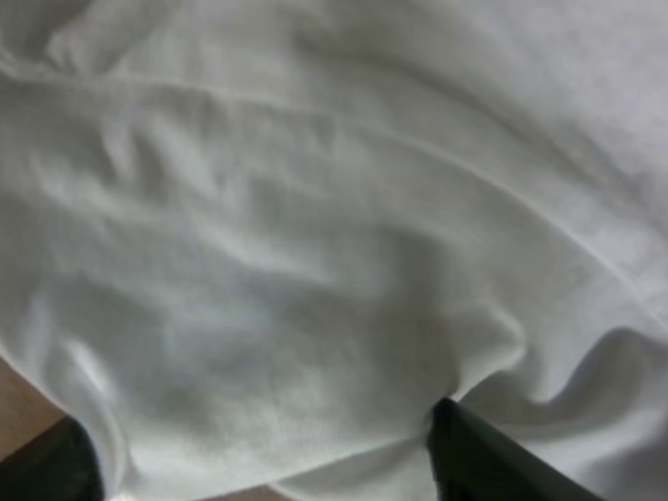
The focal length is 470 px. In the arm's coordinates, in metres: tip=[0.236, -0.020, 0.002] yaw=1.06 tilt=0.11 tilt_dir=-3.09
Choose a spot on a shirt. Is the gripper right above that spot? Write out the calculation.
Shirt: at (286, 289)
Spot straight below the gripper: (271, 402)
Offset right in the picture ~ 0.003 m
Offset up in the picture ~ 0.026 m
Picture right, in the arm's axes = (cos(yaw), sin(yaw)) = (cos(1.06), sin(1.06)) = (0.489, 0.872)
Picture up, in the arm's axes = (-sin(yaw), cos(yaw)) = (-0.872, 0.489)
Move = offset right * picture right + offset up * picture up = 0.003 * (0.489, 0.872) + 0.026 * (-0.872, 0.489) = (-0.021, 0.015) m
Goal = tip + move = (0.236, -0.020) + (-0.021, 0.015) = (0.215, -0.005) m
Length of the move = sqrt((-0.021)**2 + 0.015**2) = 0.026 m
Lined up (within 0.02 m)? 0.026 >= 0.02, so no
